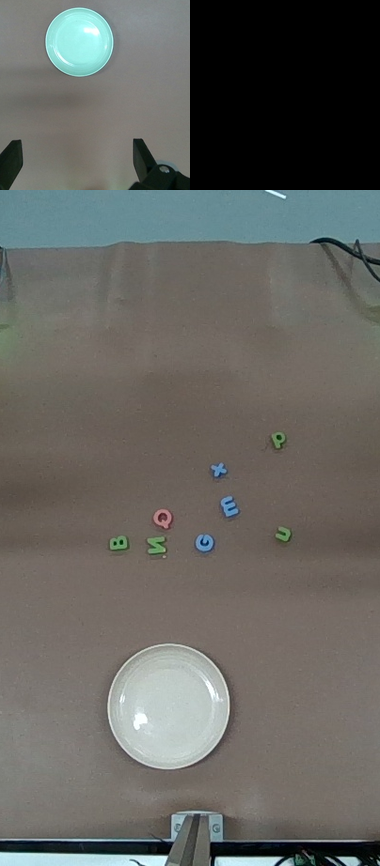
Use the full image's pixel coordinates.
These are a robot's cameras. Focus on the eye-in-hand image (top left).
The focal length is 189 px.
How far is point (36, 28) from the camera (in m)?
0.570
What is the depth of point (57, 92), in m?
0.601
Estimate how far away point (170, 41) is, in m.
0.560
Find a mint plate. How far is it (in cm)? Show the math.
Pixel: (79, 42)
Opposite edges: (45, 42), (113, 42)
Size in pixels = 113 − 45 = 68 px
True size ≈ 19.9 cm
Depth = focal length × true size / size in pixels = 189 × 19.9 / 68 = 55.3 cm
